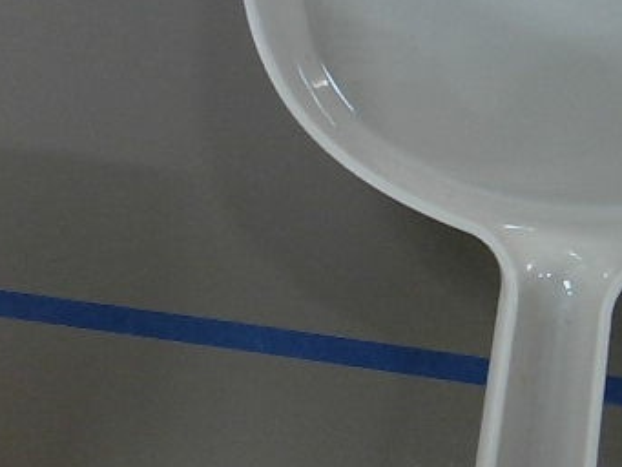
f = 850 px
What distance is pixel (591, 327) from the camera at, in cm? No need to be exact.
23cm
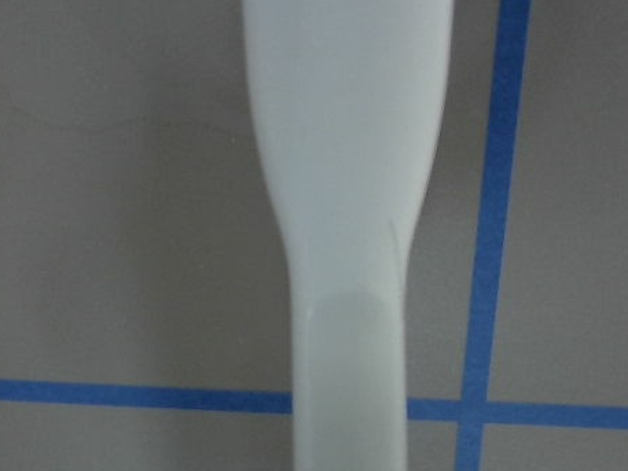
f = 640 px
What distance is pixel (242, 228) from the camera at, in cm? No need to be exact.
24cm
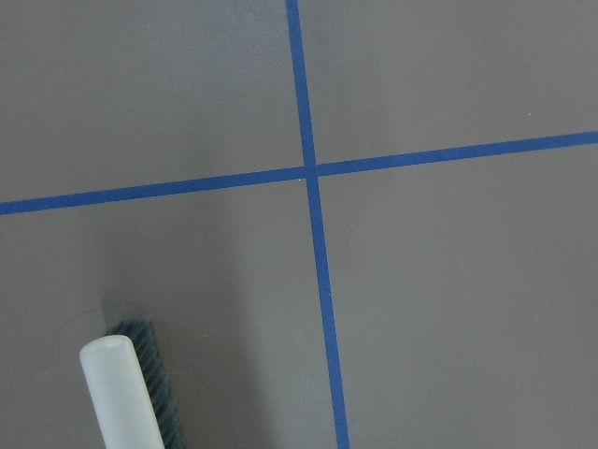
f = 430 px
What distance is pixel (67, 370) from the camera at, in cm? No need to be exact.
35cm
